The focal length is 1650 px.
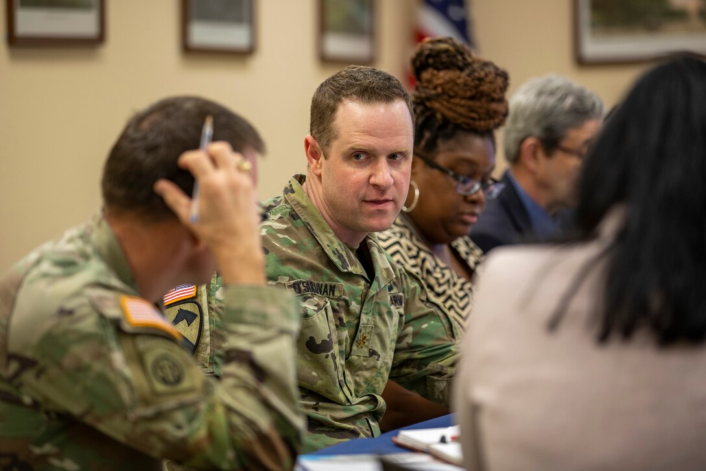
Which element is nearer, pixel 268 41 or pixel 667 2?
pixel 268 41

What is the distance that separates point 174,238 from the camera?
2873 mm

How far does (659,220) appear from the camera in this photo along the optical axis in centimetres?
227

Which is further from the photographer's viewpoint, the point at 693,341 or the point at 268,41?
the point at 268,41

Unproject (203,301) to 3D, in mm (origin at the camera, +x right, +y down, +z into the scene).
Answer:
(-384, 170, 4234)

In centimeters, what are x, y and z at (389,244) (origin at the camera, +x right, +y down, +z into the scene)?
(13, 3, 574)

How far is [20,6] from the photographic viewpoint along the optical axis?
7.03 m

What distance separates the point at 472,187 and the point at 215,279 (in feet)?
7.26

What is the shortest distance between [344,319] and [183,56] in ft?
13.8

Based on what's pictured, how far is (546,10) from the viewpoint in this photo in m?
11.8

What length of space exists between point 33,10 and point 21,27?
0.42ft

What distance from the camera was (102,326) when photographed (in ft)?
8.50

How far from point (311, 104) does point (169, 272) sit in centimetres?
211

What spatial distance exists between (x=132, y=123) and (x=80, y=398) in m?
0.55

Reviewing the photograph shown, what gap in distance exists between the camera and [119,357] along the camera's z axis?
8.45ft

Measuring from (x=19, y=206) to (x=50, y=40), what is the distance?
2.45 ft

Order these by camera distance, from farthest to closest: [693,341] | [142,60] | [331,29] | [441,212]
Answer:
[331,29]
[142,60]
[441,212]
[693,341]

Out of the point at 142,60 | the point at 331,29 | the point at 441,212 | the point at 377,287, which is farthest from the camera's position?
the point at 331,29

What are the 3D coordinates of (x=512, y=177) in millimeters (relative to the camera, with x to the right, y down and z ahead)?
(750, -272, 7770)

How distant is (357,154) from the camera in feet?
15.6

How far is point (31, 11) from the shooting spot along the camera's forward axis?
7102 millimetres

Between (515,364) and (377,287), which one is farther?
(377,287)

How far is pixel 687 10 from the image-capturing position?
36.9 feet
